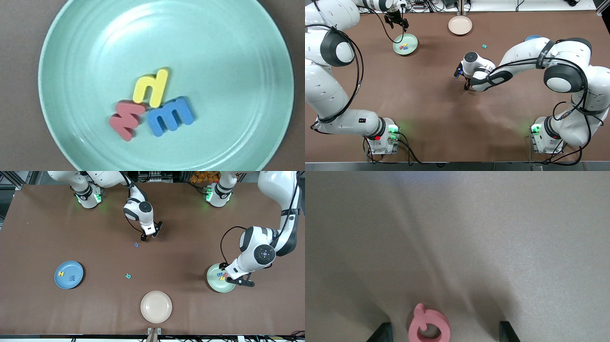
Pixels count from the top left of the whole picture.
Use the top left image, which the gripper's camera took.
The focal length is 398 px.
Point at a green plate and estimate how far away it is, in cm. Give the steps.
Pixel: (218, 64)
Edge pixels: (39, 83), (293, 83)
Apparent size = 293 − 39 = 254 px
Real size ≈ 19.8 cm
Distance from the camera = focal length × real size ÷ apparent size = 398 × 19.8 ÷ 254 = 31.0 cm
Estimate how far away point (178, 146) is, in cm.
34.1
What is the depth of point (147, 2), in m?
0.313
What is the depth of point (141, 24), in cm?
31.9
